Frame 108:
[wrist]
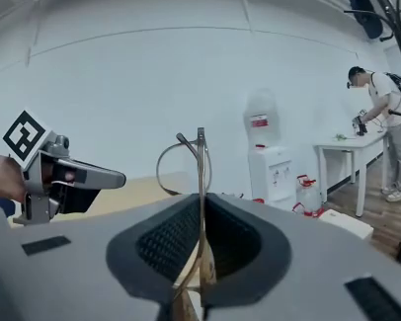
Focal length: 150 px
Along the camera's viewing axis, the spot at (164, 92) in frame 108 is 1.2 m out.
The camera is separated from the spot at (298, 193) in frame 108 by 1.2 m.
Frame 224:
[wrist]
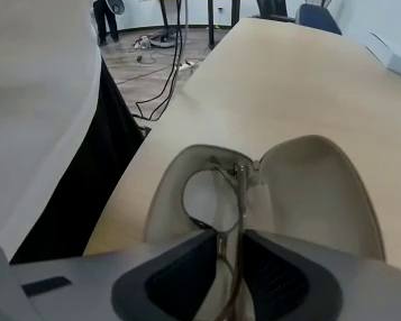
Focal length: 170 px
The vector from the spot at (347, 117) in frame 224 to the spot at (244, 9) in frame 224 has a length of 3.1 m.
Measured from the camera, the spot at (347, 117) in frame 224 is 0.2 m away.
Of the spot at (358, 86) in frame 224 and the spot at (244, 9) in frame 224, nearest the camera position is the spot at (358, 86) in frame 224.
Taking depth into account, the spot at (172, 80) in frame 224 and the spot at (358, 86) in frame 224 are 1.9 m apart.
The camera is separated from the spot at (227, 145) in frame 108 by 1.3 m.
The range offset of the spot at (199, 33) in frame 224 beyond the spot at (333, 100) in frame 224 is 2.4 m.
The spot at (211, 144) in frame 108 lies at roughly 1.3 m from the camera.
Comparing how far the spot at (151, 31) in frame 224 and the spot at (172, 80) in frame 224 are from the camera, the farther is the spot at (151, 31) in frame 224.
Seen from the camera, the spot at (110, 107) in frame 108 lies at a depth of 1.1 m.
